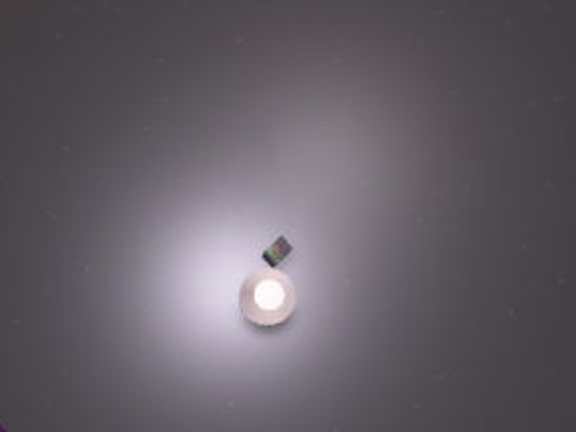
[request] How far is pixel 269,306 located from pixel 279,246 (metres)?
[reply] Approximately 0.120 m.
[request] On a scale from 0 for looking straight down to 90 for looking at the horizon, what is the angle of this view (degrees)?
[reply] Approximately 8°.
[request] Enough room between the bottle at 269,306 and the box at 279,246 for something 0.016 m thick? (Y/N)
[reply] N.
